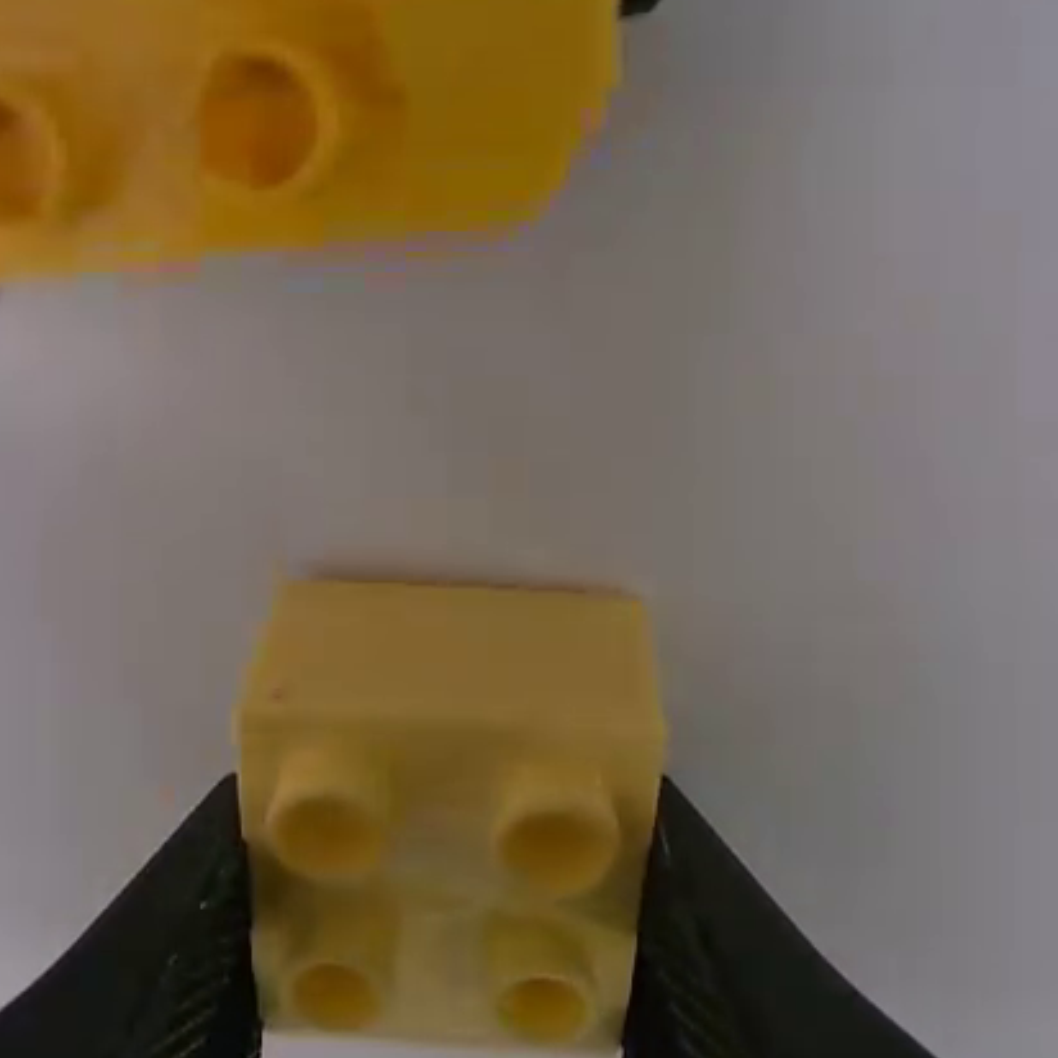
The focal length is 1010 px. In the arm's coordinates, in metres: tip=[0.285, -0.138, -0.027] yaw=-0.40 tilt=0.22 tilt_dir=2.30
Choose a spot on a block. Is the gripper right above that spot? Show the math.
Block: at (453, 745)
Spot straight below the gripper: (432, 830)
Offset right in the picture ≈ 0.004 m
Offset up in the picture ≈ 0.018 m
Picture right, in the arm's axes = (cos(yaw), sin(yaw)) = (cos(-0.40), sin(-0.40)) = (0.921, -0.389)
Picture up, in the arm's axes = (-sin(yaw), cos(yaw)) = (0.389, 0.921)
Move = offset right * picture right + offset up * picture up = 0.004 * (0.921, -0.389) + 0.018 * (0.389, 0.921) = (0.011, 0.015) m
Target = tip + move = (0.285, -0.138) + (0.011, 0.015) = (0.296, -0.123) m
Distance to move = sqrt(0.011^2 + 0.015^2) = 0.019 m
Lined up (within 0.02 m)? 0.019 < 0.02, so yes
